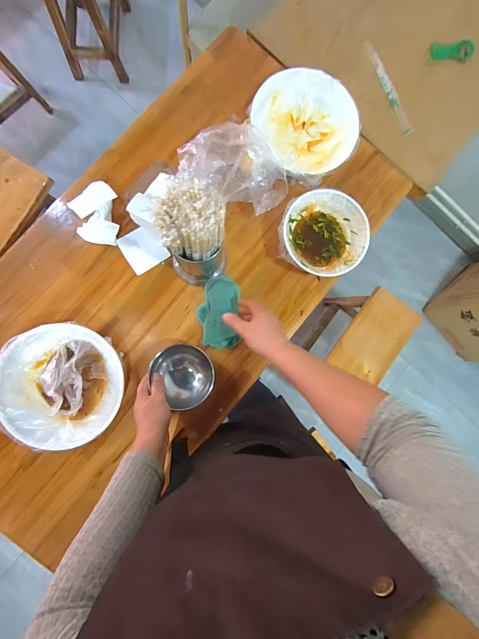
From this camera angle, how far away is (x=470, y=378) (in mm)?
1530

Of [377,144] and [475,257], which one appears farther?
[475,257]

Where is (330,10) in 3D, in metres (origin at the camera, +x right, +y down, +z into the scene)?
(0.226, -0.772, 0.720)

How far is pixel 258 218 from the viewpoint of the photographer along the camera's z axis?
2.220ft

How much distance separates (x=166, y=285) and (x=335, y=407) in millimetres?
437

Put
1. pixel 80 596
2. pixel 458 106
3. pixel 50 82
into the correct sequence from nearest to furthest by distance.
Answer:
pixel 80 596
pixel 458 106
pixel 50 82

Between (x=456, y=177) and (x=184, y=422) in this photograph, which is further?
(x=456, y=177)

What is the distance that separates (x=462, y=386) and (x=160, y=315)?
65.39 inches

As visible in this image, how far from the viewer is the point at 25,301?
62.3 cm

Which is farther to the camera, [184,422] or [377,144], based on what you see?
[377,144]

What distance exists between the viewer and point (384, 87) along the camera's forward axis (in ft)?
2.352

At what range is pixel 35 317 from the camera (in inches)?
24.33

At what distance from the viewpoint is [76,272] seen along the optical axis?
2.087ft

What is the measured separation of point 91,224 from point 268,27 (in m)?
0.660

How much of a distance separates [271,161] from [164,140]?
260mm

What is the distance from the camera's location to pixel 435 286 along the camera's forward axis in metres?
1.522

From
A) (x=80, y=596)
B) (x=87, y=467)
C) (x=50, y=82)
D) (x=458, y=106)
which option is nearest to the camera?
(x=80, y=596)

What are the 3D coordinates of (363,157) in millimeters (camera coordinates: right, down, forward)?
(302, -395, 703)

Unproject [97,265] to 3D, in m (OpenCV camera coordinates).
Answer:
(-0.314, -0.119, 0.639)

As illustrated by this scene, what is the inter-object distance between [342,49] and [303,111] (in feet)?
0.704

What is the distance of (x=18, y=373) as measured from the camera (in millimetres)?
587

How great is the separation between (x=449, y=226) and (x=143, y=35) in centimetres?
179.3

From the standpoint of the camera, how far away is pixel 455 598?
0.154 m
